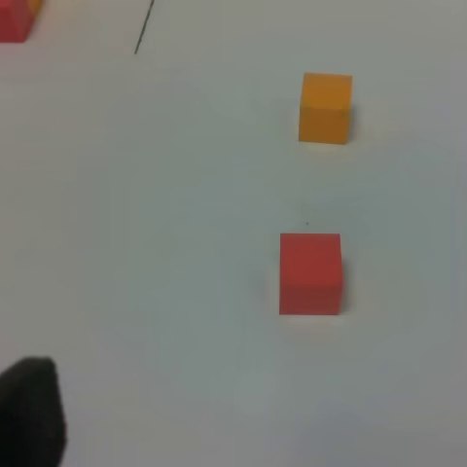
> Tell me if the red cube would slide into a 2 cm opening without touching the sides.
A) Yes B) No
B) No
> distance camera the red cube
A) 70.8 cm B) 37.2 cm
B) 37.2 cm
